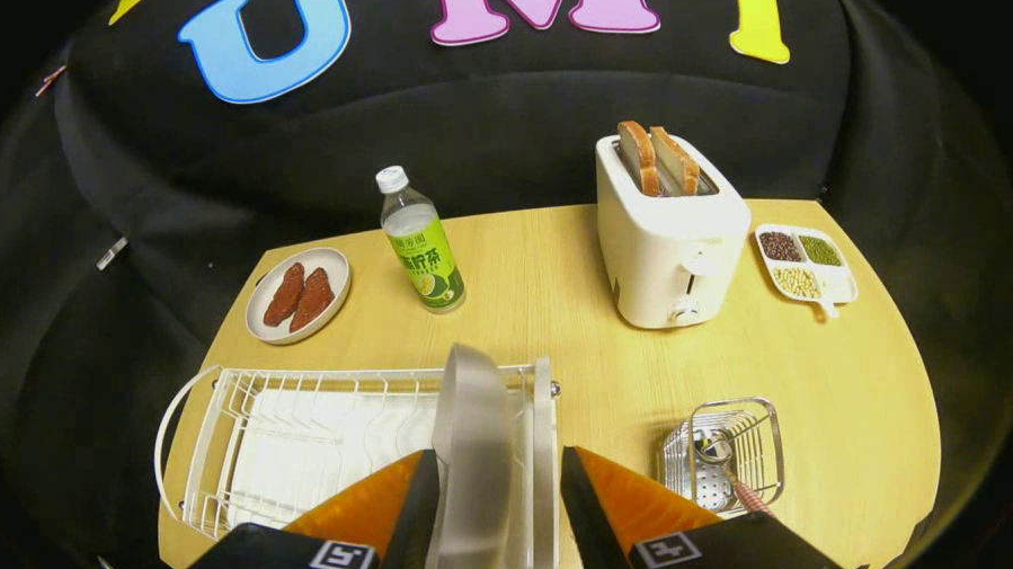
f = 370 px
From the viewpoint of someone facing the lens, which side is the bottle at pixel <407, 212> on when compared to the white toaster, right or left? Right
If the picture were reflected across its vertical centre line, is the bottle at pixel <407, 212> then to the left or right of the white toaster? Right
